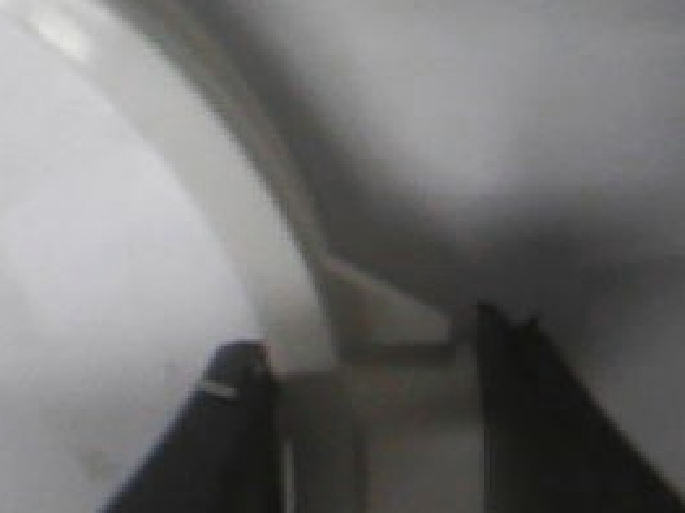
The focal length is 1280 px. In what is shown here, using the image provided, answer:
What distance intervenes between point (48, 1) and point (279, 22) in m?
0.03

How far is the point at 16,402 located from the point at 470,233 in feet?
0.17

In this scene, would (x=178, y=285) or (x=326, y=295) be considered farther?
(x=178, y=285)

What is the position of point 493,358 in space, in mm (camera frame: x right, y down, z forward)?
(13, 8, 110)

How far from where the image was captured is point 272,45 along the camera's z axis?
12.6 centimetres

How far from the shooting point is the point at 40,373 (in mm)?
141

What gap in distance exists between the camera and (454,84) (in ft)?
0.41

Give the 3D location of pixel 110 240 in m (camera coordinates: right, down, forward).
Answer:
(-0.024, -0.002, 0.135)

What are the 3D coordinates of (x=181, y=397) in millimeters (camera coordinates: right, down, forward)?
(-17, 15, 140)

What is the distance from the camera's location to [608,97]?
0.12 meters

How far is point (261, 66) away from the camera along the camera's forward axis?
0.13m

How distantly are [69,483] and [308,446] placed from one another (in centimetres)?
4.1

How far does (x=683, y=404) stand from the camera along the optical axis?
0.439ft

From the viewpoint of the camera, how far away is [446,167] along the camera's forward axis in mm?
128

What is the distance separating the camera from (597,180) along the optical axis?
12.7 cm

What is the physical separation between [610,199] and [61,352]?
0.197 feet

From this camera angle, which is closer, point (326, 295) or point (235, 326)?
point (326, 295)

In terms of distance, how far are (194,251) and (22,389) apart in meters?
0.03

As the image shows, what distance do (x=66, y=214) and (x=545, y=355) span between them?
0.05m

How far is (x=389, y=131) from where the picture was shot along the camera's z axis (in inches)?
5.03
